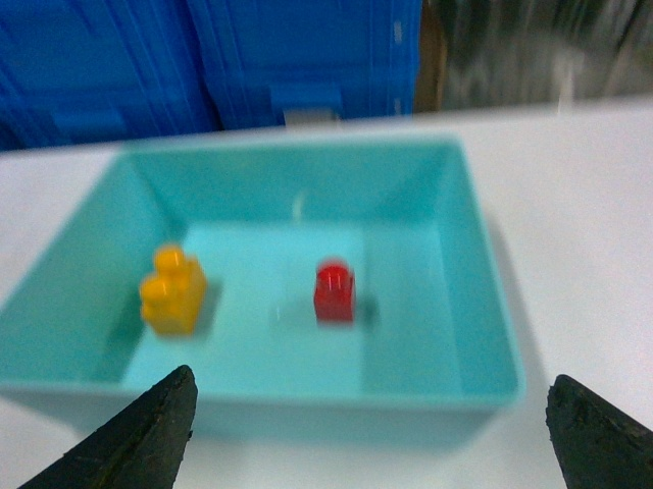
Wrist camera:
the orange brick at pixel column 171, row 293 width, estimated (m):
0.052
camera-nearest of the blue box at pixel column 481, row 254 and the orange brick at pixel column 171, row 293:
blue box
